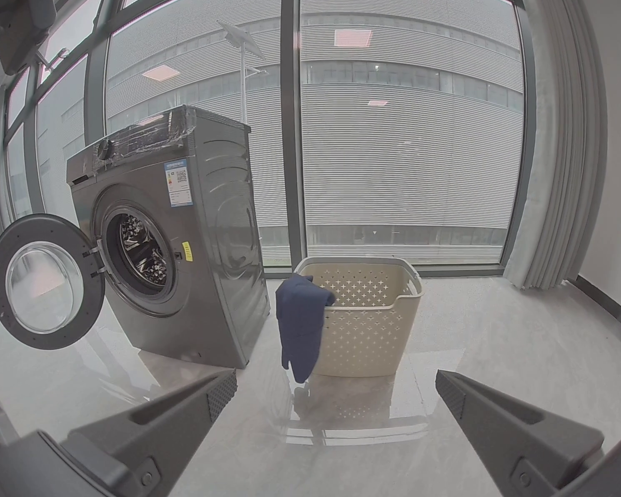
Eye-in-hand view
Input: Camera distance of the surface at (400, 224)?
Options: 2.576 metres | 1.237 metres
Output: 1.237 metres
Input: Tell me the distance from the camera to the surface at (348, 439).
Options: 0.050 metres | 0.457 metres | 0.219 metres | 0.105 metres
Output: 0.457 metres
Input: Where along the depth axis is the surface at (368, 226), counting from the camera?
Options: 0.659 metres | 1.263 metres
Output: 1.263 metres
